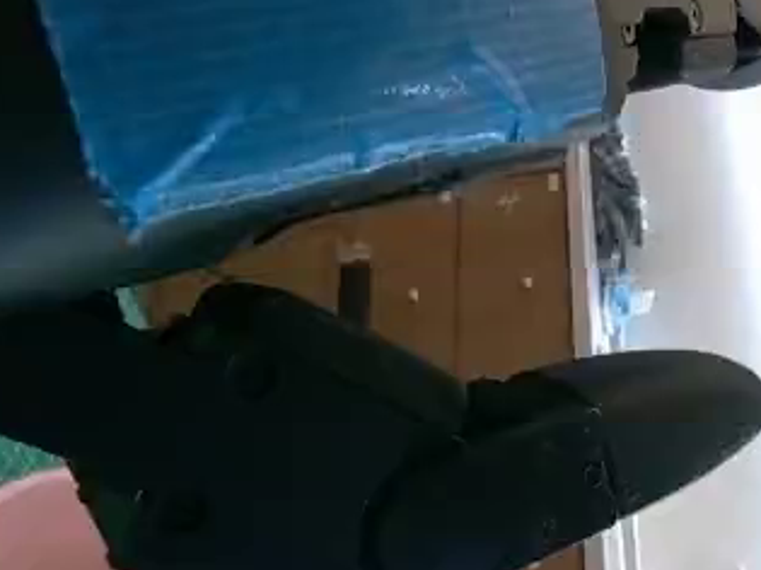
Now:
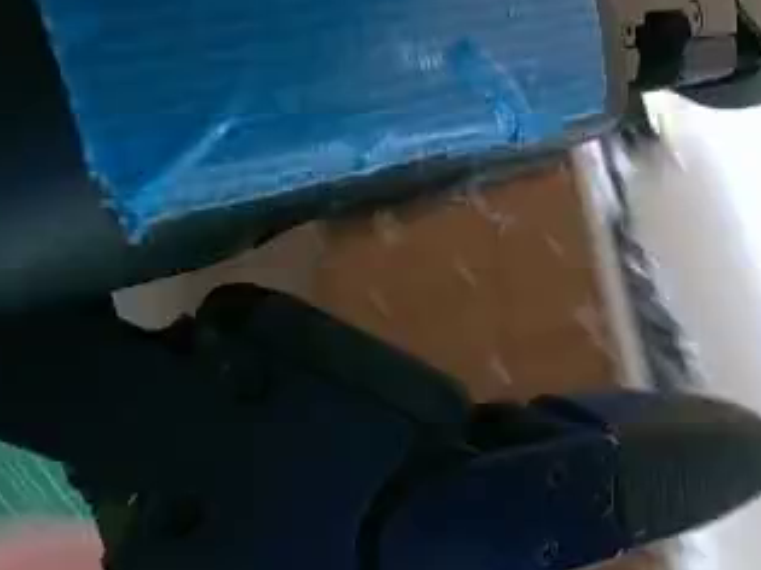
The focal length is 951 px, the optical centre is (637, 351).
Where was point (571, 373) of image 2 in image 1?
[517, 211]
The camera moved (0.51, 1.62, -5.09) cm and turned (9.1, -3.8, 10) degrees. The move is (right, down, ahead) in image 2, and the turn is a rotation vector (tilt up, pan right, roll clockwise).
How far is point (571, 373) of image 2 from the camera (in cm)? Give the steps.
Same point in image 1: (517, 211)
Lens distortion: small
Corrected for the turn = (517, 211) rotated by (-9.1, 3.8, -10) degrees = (572, 380)
Parallax in y = 380 − 373 = 7 px, too small to triangulate
Depth ≈ 231.0 cm
